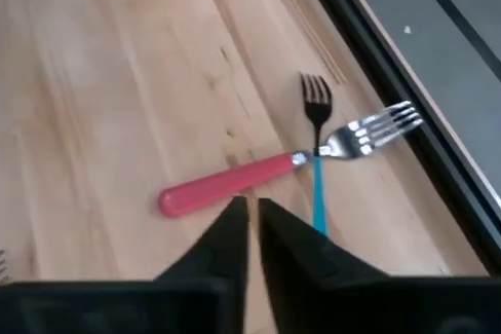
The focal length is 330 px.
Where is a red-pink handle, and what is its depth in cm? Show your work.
Location: (185, 197)
Endpoints: (159, 207), (294, 162)
Span in the image = √((294 − 159)² + (207 − 162)²) = 142 px
True span ≈ 9.9 cm
Depth = focal length × true span / span in the image = 330 × 9.9 / 142 = 23.0 cm
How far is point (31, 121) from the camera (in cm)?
23.9
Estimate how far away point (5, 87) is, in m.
0.248
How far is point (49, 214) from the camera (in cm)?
21.5
